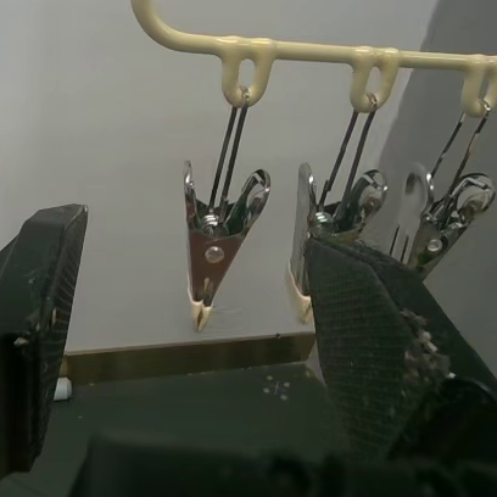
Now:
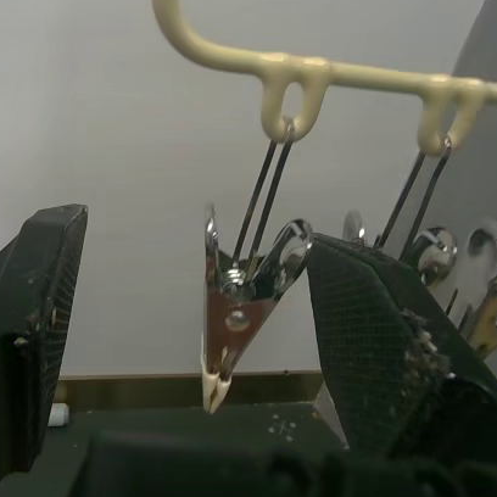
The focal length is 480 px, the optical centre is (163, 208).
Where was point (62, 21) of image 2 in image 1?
[42, 8]
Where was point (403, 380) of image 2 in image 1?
on the gripper
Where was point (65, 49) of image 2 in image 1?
[46, 35]
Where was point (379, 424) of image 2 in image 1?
on the gripper
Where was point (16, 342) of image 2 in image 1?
on the gripper
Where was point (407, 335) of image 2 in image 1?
on the gripper
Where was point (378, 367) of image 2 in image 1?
on the gripper
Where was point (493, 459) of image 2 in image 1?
on the gripper
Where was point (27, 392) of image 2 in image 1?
on the gripper
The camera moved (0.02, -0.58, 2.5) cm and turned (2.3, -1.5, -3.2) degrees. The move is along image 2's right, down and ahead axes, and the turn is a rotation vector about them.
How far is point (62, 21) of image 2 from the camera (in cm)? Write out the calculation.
Same point in image 1: (42, 8)
Lens distortion: small
Corrected for the turn = (42, 8) rotated by (-2.3, 1.5, 3.2) degrees = (68, 25)
Shift in x = 68 - 62 = 6 px, too small to triangulate
Estimated depth ≈ 52.1 cm
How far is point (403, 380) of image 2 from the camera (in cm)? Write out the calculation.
Same point in image 1: it moves with the camera, so can't triangulate
Estimated depth ≈ 6.8 cm
